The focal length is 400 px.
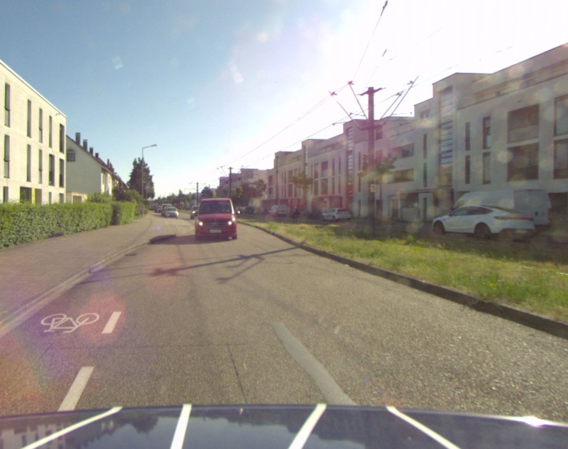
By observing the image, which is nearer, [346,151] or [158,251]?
[158,251]

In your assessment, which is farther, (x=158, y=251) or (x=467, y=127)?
(x=467, y=127)

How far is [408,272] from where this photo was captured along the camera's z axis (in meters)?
8.78

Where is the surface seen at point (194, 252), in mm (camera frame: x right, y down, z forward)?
(-3339, 1005, 13921)

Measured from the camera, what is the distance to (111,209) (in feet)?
79.0

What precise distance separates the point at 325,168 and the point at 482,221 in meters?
45.7

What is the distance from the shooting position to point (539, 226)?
19.1 meters

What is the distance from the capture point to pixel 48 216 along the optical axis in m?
14.6

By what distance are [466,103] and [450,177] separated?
21.3 ft

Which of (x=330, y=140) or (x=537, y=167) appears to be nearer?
(x=537, y=167)

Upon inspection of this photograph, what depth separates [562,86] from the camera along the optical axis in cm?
3015

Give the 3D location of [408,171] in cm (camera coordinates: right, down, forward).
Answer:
(1369, -643, 5197)

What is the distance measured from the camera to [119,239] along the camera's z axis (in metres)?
16.5

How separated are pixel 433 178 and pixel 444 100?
728cm

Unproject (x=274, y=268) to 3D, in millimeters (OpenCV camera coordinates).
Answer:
(-380, 1090, 10245)

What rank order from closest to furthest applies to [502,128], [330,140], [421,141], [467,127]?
[502,128] < [467,127] < [421,141] < [330,140]

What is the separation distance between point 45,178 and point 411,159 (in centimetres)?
3853

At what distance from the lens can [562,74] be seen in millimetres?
30099

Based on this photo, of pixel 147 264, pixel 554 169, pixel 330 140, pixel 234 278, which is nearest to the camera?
pixel 234 278

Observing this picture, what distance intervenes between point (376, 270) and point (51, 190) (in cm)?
2559

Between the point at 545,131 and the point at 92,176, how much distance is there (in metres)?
43.3

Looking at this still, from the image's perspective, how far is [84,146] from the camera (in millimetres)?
51707

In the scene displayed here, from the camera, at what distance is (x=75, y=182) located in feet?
148
